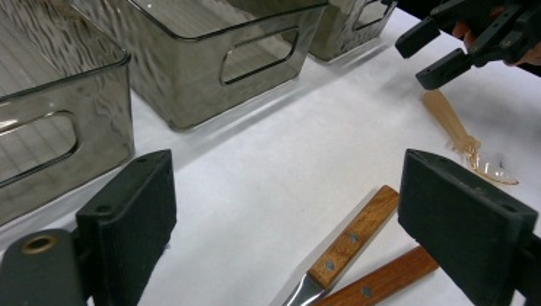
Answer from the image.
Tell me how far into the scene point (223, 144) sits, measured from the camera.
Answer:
23.3 centimetres
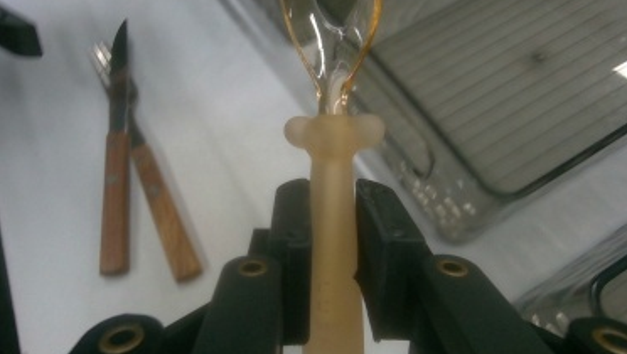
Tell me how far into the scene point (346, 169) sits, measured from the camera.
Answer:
8.7 centimetres
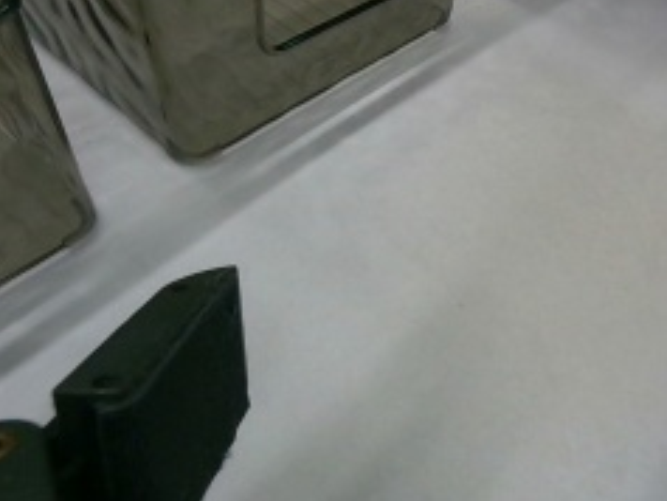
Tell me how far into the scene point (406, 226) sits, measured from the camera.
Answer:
20.8 centimetres
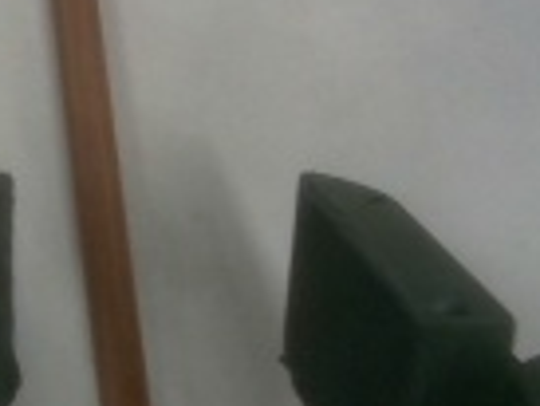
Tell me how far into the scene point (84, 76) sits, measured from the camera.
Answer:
12.3 centimetres
